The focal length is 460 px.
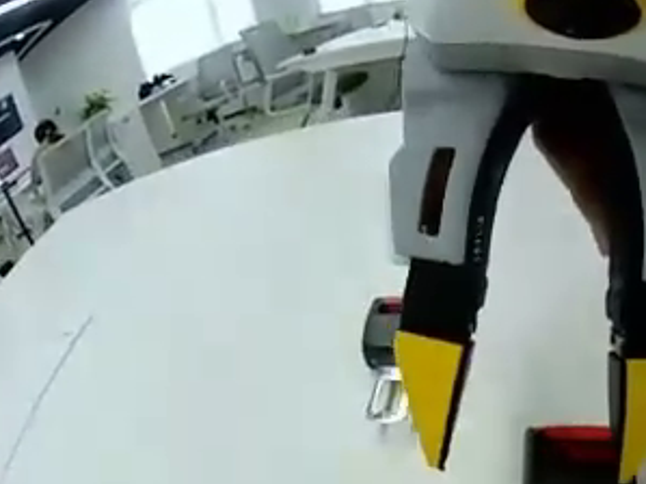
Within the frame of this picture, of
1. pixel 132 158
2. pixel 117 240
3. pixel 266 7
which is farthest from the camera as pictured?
pixel 266 7

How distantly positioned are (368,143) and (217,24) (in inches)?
165.15

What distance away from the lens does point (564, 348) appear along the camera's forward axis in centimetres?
23.7

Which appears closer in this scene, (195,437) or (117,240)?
(195,437)

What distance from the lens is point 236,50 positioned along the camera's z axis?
401.8 centimetres

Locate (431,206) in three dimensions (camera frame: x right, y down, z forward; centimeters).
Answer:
(3.4, -1.2, 14.7)

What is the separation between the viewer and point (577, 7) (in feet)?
0.269

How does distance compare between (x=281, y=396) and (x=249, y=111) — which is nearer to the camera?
(x=281, y=396)

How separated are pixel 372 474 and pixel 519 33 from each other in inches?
8.12

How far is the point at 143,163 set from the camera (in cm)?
356.9

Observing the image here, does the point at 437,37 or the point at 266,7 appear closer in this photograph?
the point at 437,37

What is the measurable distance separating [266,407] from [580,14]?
0.263m

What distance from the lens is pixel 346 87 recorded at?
249.4 centimetres

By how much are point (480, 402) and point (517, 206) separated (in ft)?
0.699

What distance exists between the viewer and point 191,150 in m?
3.719

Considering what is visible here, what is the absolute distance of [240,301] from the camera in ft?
1.259

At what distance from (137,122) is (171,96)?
0.705m

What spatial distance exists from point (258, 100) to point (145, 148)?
115.4 cm

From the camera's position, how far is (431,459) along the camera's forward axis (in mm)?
146

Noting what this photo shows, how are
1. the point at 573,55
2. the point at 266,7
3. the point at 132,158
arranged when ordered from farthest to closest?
the point at 266,7 > the point at 132,158 > the point at 573,55

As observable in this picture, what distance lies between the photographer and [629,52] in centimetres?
8.9

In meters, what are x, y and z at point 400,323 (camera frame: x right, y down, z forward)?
(0.025, 0.026, 0.145)

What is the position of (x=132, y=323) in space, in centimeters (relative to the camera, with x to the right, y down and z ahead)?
(-19.0, 6.4, 42.6)
